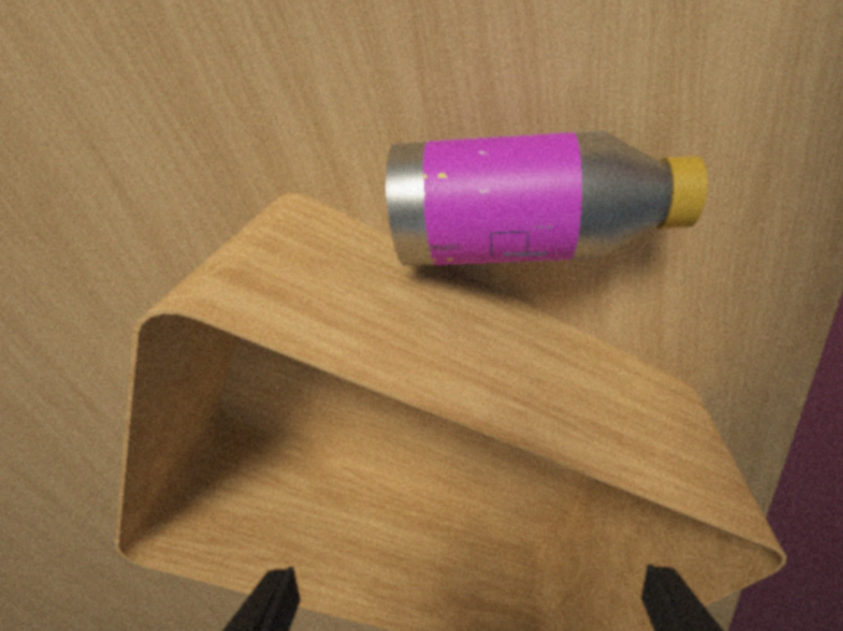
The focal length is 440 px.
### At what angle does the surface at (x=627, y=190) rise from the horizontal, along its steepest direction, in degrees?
37

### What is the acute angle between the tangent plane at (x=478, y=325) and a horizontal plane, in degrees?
90

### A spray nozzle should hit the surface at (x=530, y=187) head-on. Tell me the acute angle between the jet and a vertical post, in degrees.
31

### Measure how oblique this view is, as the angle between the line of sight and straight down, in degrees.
35

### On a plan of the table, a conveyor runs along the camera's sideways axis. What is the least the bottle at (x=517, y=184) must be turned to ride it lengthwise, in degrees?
7

